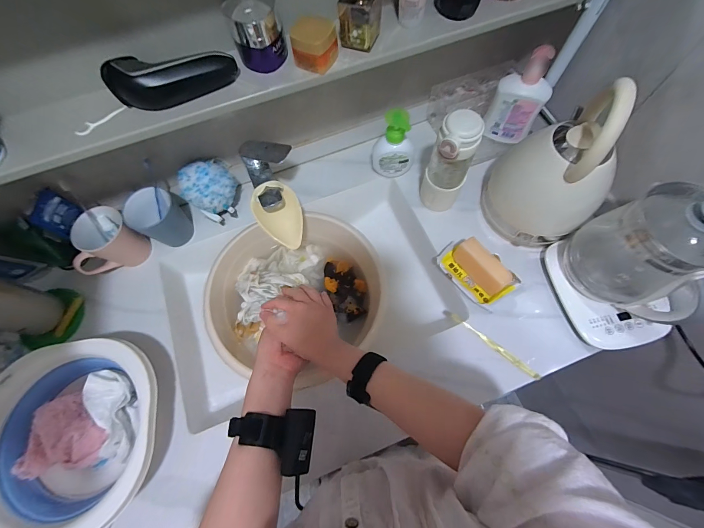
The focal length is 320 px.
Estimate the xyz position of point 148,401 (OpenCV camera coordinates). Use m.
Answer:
(-0.305, 0.206, 0.475)

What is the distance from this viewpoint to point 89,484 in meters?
0.512

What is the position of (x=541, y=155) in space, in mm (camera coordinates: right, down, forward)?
(314, -180, 526)

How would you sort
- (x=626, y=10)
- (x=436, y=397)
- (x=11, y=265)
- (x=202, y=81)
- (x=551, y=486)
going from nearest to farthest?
1. (x=551, y=486)
2. (x=436, y=397)
3. (x=202, y=81)
4. (x=626, y=10)
5. (x=11, y=265)

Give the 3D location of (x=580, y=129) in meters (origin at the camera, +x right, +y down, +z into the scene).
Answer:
(0.345, -0.204, 0.480)

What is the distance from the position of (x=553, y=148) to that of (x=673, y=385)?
0.596 meters

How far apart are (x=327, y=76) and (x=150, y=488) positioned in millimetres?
689

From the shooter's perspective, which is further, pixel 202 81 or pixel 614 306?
pixel 614 306

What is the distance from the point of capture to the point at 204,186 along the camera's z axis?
1.954ft

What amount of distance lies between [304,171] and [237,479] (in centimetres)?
58.5

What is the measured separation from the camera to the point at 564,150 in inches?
19.74

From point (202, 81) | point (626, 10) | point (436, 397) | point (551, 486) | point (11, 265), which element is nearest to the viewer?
point (551, 486)

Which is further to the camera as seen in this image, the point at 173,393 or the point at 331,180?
the point at 331,180

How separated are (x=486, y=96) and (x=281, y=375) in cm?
68.4

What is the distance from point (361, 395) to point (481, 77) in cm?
70.0

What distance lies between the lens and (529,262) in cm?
63.1

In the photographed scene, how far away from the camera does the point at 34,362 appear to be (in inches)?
20.03

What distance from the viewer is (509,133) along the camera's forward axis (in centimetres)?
67.4

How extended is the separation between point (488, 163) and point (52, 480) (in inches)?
38.22

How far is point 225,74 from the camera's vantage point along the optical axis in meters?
0.427

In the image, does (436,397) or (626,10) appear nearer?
(436,397)

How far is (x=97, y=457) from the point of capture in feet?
1.632

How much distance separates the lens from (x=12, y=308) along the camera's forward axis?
1.750 ft
